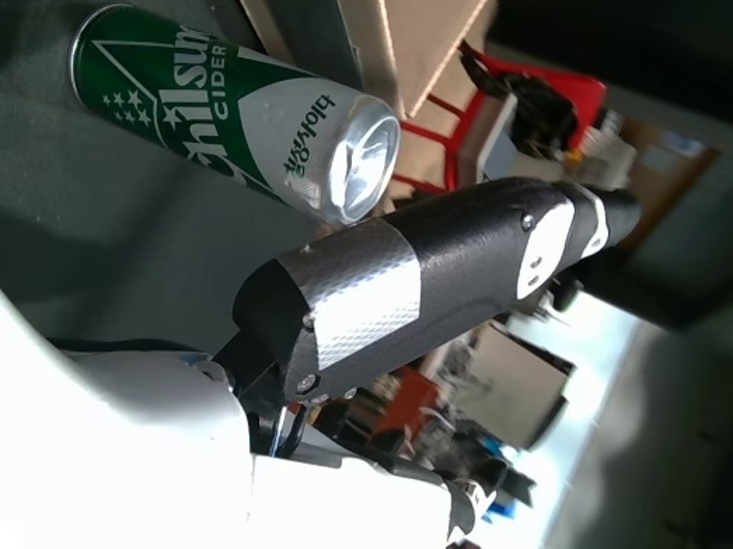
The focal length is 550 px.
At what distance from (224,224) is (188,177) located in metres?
0.063

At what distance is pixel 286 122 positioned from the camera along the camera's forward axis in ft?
0.647

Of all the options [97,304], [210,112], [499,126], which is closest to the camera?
[210,112]

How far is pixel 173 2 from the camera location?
0.263 m

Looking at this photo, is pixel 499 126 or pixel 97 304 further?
pixel 499 126

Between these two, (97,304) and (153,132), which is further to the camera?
(97,304)

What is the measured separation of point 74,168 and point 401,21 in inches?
8.83

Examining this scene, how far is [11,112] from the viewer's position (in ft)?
0.715

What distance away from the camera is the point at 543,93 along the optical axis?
2240 millimetres

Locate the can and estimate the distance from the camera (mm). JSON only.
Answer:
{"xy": [241, 125], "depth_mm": 204}

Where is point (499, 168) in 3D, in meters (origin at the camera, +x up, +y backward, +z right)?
(0.471, -2.436, 0.594)

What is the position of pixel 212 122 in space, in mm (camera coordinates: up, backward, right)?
(57, -208, -58)

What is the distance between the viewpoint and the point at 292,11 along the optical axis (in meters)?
0.281

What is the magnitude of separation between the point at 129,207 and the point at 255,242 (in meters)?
0.149

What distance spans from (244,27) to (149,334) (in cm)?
20.3

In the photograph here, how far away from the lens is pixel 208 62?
20.8cm

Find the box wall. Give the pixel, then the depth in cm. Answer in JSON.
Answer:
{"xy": [409, 6], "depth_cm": 36.7}

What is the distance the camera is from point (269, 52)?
0.333 meters

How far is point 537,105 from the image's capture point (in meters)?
2.290
